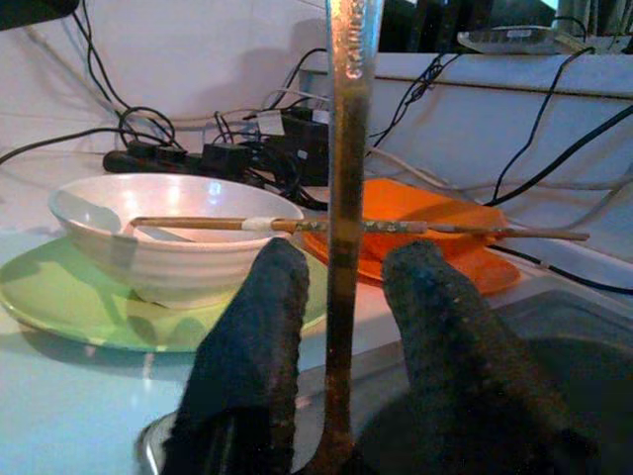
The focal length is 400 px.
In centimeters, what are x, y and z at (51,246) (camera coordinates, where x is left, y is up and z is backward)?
(20.0, -1.1, -30.5)

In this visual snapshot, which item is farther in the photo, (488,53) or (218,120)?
(218,120)

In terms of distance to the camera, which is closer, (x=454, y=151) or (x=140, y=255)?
(x=140, y=255)

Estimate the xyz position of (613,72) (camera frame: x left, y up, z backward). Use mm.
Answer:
(-294, 157, -392)

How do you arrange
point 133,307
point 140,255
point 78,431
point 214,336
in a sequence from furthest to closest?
point 133,307 → point 140,255 → point 78,431 → point 214,336

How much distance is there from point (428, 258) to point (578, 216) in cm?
43.8

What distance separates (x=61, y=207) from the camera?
0.249m

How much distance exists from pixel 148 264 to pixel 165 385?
0.067 m

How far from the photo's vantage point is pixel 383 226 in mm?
228

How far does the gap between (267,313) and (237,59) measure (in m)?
0.776

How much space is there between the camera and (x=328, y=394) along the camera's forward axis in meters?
0.095

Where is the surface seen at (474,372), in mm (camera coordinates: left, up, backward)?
(-25, -22, -61)

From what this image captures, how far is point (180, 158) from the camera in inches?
22.77

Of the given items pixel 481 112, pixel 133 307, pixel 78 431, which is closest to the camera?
pixel 78 431

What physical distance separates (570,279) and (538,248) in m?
0.048

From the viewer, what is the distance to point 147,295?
0.256 meters

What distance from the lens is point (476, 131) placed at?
0.531 meters

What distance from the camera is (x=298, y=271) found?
92 mm

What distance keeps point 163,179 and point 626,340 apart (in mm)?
412

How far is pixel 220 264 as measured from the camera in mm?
228

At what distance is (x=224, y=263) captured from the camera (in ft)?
0.751

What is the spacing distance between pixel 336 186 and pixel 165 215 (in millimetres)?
285

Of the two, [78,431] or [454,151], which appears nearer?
[78,431]
